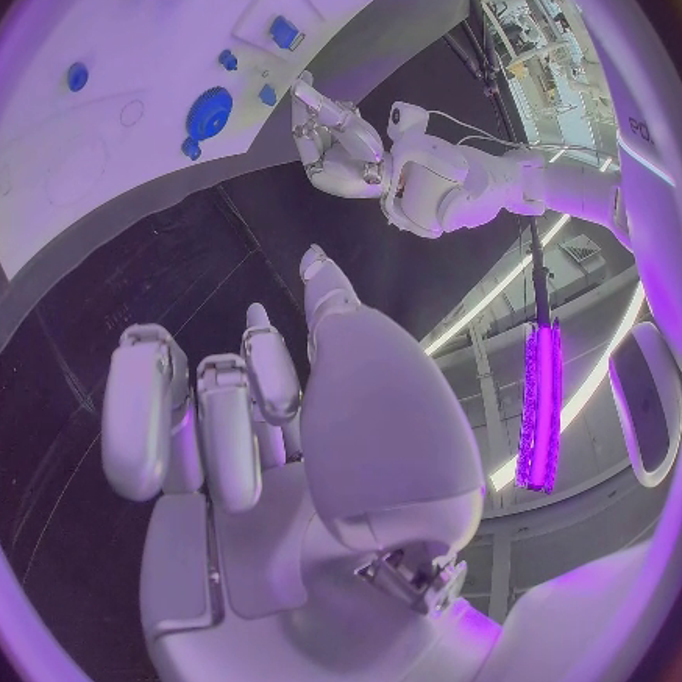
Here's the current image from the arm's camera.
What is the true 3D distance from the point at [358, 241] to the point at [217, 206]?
26.0 in
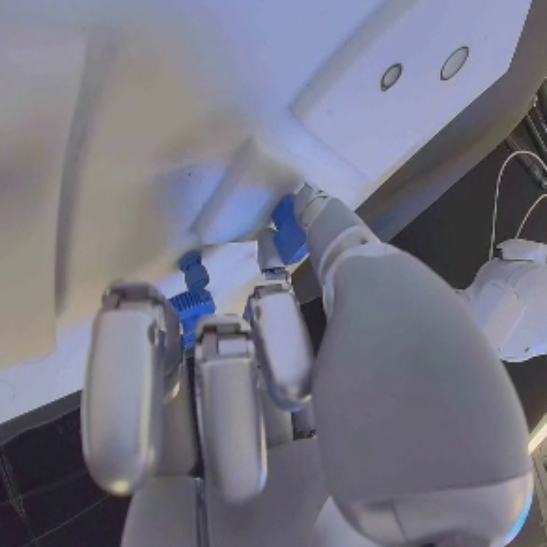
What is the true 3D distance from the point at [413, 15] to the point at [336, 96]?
1.6 in
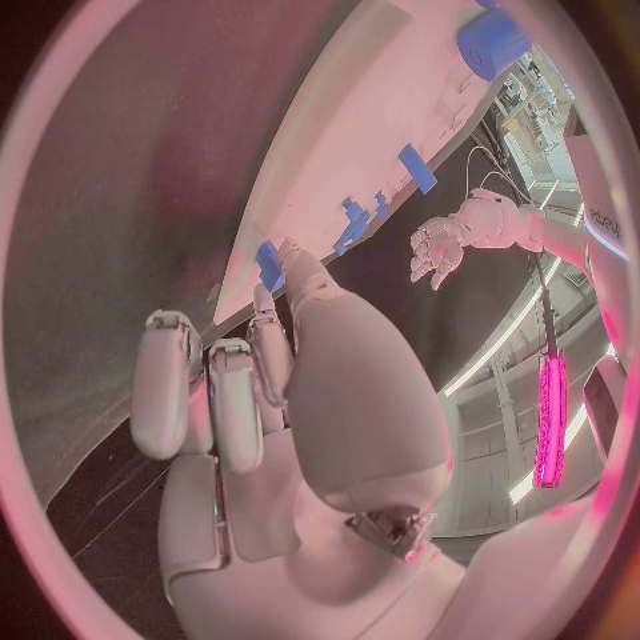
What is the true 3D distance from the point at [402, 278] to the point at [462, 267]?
16.7 in
